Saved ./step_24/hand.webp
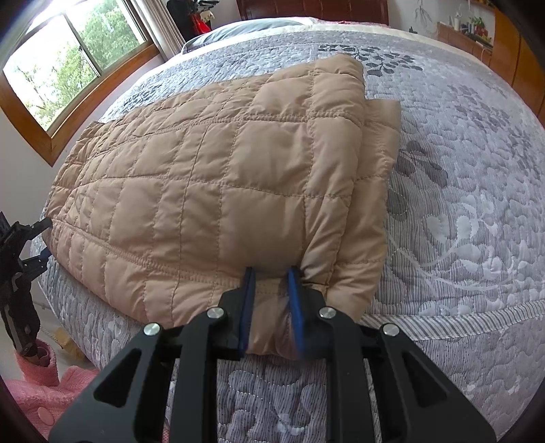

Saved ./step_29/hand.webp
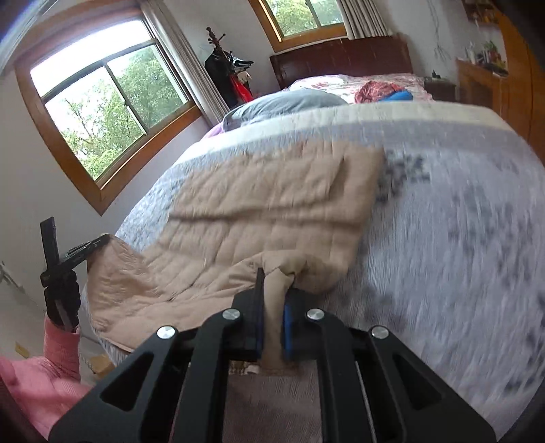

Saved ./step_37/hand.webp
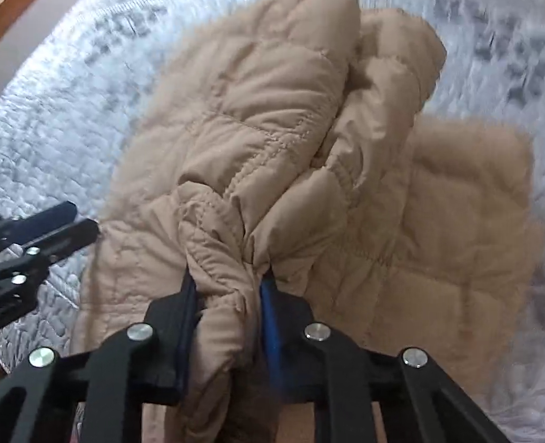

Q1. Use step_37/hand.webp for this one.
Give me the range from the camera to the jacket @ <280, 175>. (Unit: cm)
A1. ~11 cm

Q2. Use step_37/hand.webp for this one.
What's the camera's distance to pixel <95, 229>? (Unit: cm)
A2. ~18 cm

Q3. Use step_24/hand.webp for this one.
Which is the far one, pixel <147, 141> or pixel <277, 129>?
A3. pixel <147, 141>

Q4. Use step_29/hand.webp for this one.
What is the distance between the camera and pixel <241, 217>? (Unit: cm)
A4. ~37 cm

